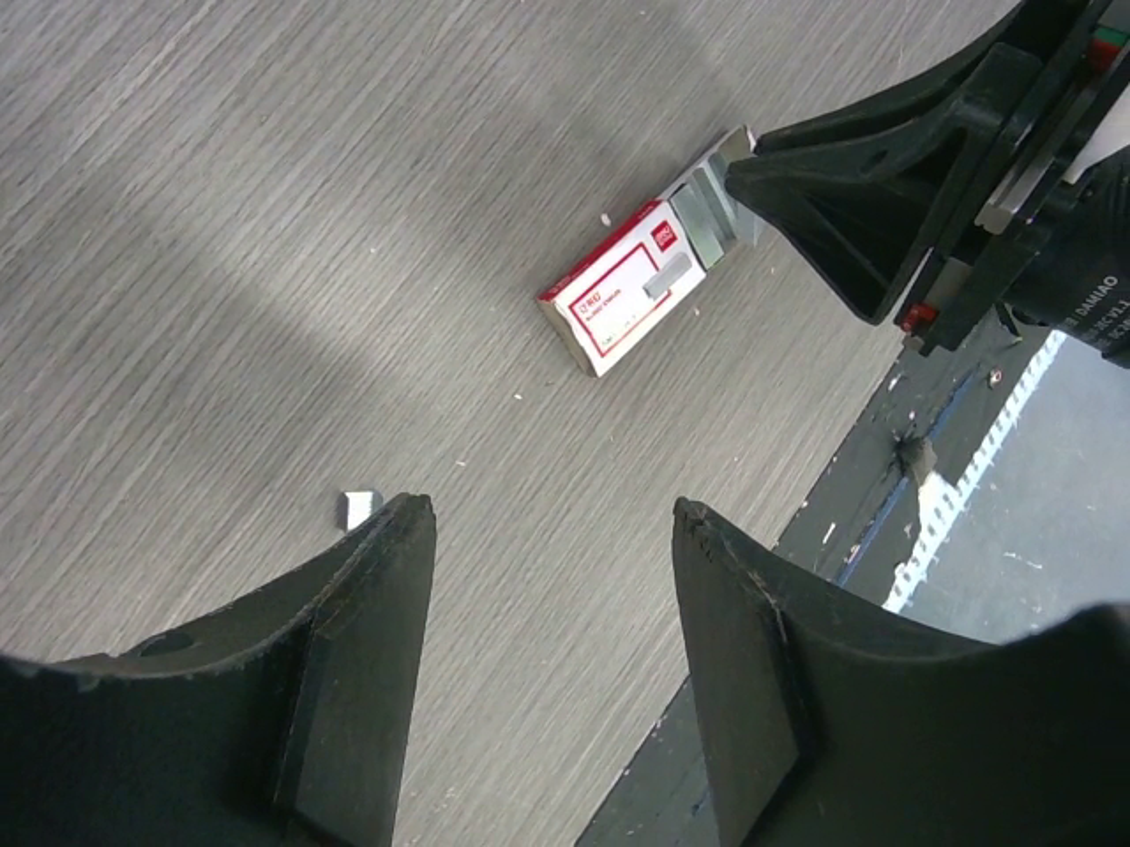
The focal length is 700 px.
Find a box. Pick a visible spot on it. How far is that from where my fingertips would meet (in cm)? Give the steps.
Where the fingertips would meet: at (551, 512), depth ≈ 14.9 cm
Box: at (610, 300), depth ≈ 27.4 cm
Forward = object depth - fingertip depth = 27.4 - 14.9 = 12.5 cm
Right of the fingertips ≈ 2.0 cm
Down from the fingertips ≈ -6.8 cm
Total distance = √(forward² + right² + down²) = √(12.5² + 2.0² + (-6.8)²) = 14.4 cm
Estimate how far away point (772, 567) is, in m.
0.10
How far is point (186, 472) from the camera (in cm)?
22.3
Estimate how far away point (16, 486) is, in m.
0.20
